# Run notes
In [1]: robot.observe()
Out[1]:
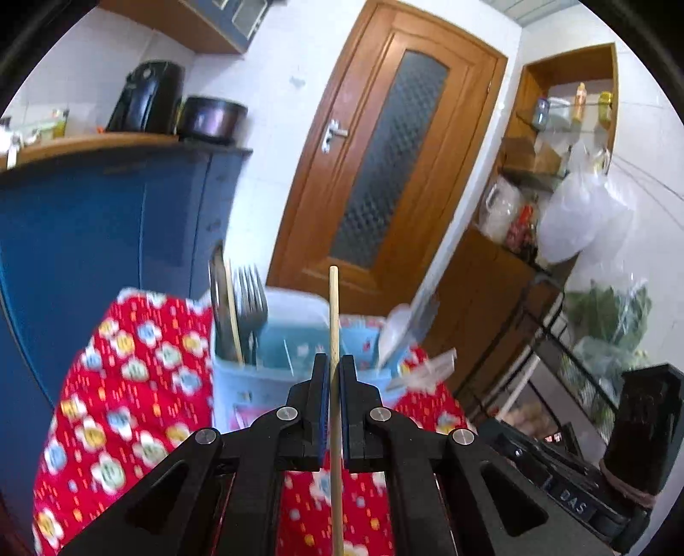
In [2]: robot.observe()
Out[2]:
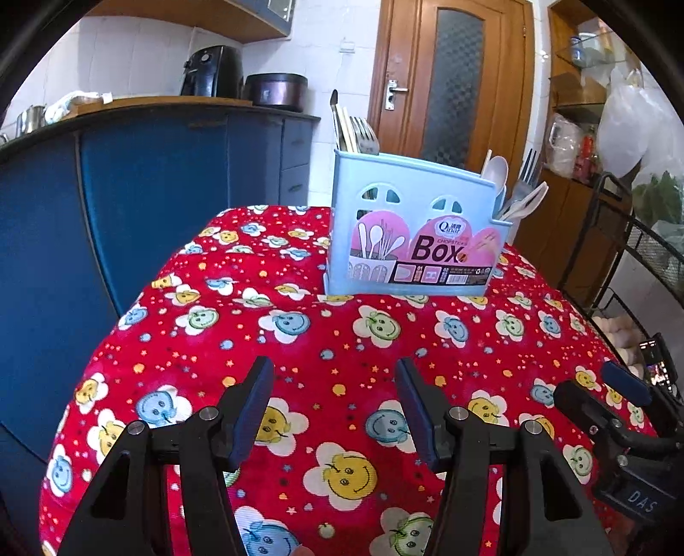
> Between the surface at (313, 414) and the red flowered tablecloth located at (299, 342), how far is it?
From the red flowered tablecloth located at (299, 342) to the surface at (313, 414) it is 5.8 centimetres.
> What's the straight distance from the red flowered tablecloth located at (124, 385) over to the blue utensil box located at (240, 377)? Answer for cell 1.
The estimated distance from the blue utensil box located at (240, 377) to the red flowered tablecloth located at (124, 385) is 19.7 centimetres.
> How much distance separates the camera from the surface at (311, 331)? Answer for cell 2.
The camera is separated from the surface at (311, 331) by 19.9 centimetres.
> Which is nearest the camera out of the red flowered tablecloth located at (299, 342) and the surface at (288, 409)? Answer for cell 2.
Depth-wise, of the red flowered tablecloth located at (299, 342) and the surface at (288, 409), the nearer is the surface at (288, 409).
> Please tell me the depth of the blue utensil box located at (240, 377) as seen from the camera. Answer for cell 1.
The range from the camera to the blue utensil box located at (240, 377) is 16.9 centimetres.
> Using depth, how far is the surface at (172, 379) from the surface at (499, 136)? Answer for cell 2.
Between the surface at (172, 379) and the surface at (499, 136), the distance is 157.0 centimetres.
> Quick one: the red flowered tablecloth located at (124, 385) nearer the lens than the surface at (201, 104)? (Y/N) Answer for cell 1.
Y.
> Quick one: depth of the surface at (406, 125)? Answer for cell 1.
Along the camera's viewing axis, the surface at (406, 125) is 111.5 centimetres out.
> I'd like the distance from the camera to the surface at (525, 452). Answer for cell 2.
The estimated depth of the surface at (525, 452) from the camera is 5.2 centimetres.
